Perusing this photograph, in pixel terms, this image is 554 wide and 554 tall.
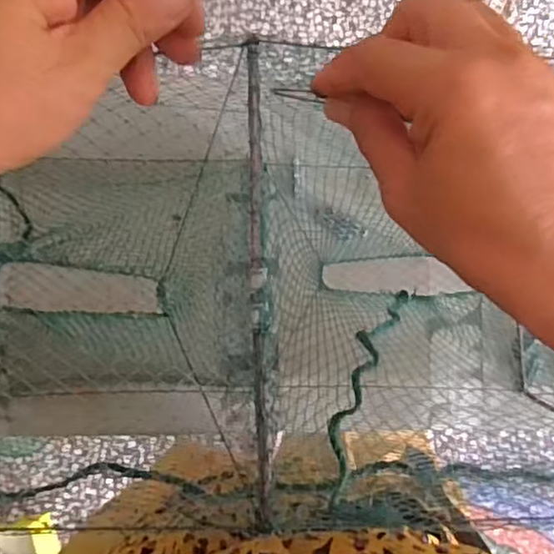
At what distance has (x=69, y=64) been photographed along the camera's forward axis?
0.187 meters

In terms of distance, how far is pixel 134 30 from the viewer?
0.205 meters

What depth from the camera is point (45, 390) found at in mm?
519

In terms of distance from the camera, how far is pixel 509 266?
190mm

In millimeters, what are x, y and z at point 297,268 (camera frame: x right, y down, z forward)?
(18, -10, 513)

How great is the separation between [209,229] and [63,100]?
33.1 centimetres

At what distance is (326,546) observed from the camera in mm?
311

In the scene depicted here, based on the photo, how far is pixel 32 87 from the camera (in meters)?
0.180

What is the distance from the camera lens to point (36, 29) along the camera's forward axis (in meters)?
0.181

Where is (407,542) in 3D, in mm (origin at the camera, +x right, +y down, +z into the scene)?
(66, 131, 311)

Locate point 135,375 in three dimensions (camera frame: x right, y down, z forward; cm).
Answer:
(-11.7, 8.0, 52.4)

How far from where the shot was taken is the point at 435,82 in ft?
0.606

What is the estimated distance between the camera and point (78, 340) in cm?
51.8
